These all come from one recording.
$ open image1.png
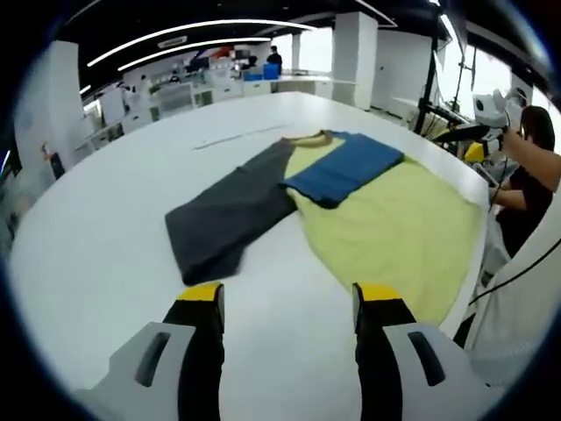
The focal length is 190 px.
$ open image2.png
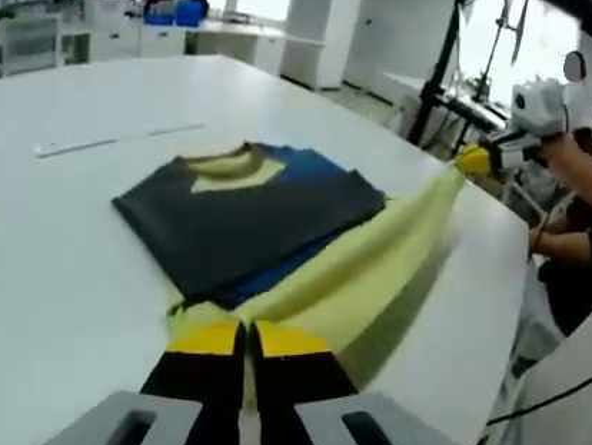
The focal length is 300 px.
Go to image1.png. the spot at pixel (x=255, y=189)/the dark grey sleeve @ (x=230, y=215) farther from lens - The spot at pixel (x=255, y=189)
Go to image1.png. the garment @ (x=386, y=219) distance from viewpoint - 9.2 inches
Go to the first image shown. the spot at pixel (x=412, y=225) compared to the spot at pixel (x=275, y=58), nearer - The spot at pixel (x=412, y=225)
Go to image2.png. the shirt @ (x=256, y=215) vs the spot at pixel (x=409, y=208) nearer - The spot at pixel (x=409, y=208)
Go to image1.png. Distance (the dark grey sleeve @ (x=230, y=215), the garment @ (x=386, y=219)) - 8.4 inches
